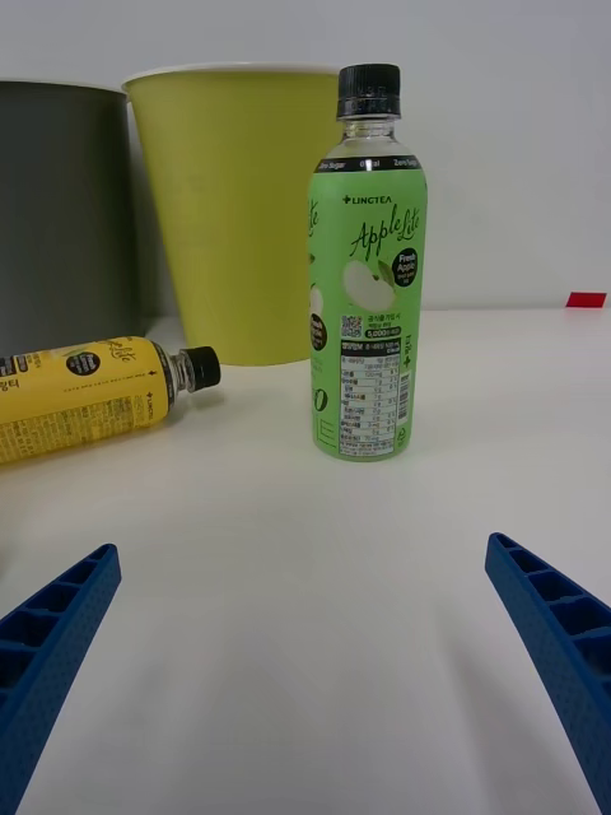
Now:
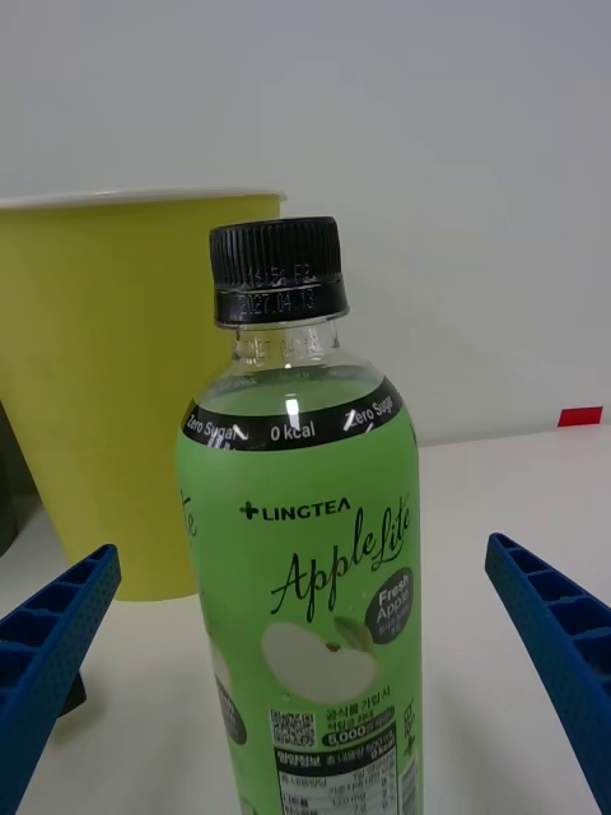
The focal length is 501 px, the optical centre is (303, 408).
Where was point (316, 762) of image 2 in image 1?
[360, 347]
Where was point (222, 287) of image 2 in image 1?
[342, 98]
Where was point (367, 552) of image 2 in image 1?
[396, 228]
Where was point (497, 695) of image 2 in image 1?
[467, 411]
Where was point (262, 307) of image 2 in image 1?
[362, 106]
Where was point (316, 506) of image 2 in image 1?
[376, 198]
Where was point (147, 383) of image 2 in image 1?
[264, 202]
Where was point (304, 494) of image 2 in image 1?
[372, 192]
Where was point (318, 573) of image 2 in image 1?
[373, 234]
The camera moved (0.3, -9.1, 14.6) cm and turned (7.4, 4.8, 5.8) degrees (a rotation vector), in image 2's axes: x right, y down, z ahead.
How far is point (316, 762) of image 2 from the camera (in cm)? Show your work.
Same point in image 1: (360, 347)
Lens distortion: small
With the camera's turn undone = (360, 347) rotated by (-7.4, -4.8, -5.8) degrees = (314, 409)
Parallax in y = 409 − 762 = -353 px
Pixels from centre = 409 − 408 = 1 px
Depth = (focal length × move down − pixels from centre × move ahead) ÷ parallax = (501 × (-9.1) − 1 × 14.6) ÷ (-353) = (-4559.1 − 14.6) ÷ (-353) = -4573.7 ÷ (-353) = 13.0 cm
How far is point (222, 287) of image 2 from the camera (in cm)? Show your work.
Same point in image 1: (342, 98)
Lens distortion: small
With the camera's turn undone = (342, 98) rotated by (-7.4, -4.8, -5.8) degrees = (273, 181)
Parallax in y = 181 − 287 = -106 px
Pixels from centre = 181 − 408 = -227 px
Depth = (focal length × move down − pixels from centre × move ahead) ÷ parallax = (501 × (-9.1) − (-227) × 14.6) ÷ (-106) = (-4559.1 − (-3314.2)) ÷ (-106) = -1244.9 ÷ (-106) = 11.7 cm
